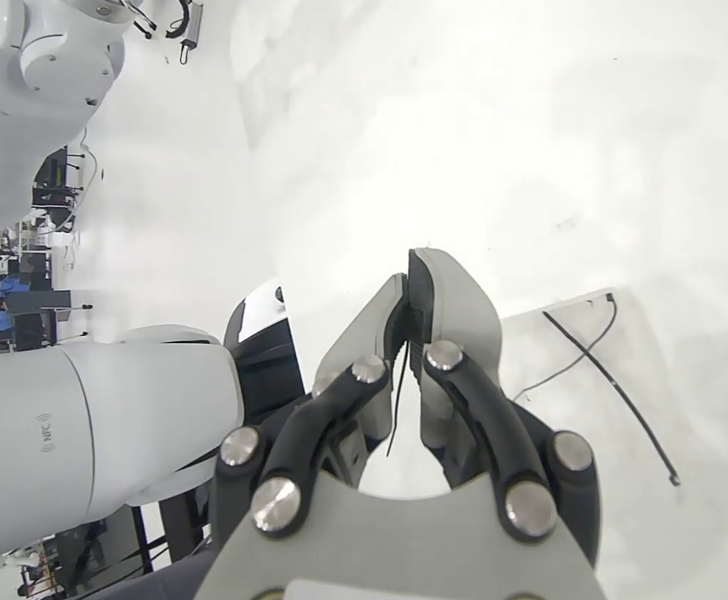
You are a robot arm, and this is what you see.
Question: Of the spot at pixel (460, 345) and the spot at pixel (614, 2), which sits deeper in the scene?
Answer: the spot at pixel (614, 2)

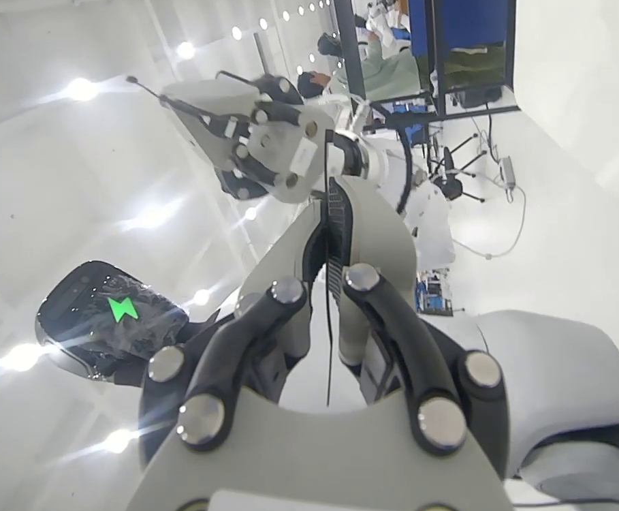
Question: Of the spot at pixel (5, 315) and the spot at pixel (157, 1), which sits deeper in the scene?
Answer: the spot at pixel (157, 1)

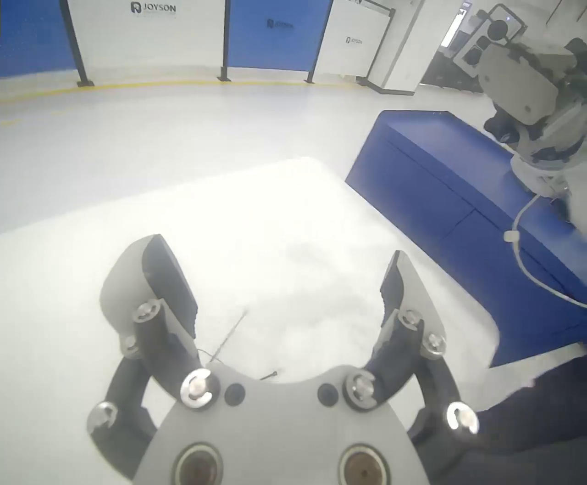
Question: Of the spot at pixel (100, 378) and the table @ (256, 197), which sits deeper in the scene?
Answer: the table @ (256, 197)

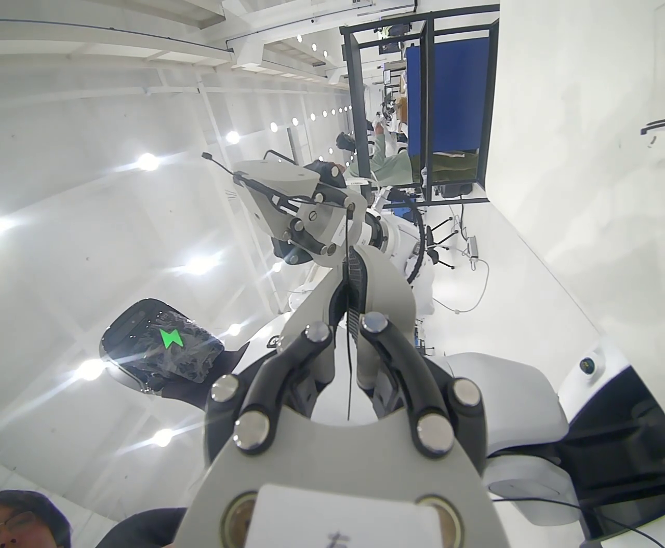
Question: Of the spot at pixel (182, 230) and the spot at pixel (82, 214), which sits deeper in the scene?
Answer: the spot at pixel (182, 230)

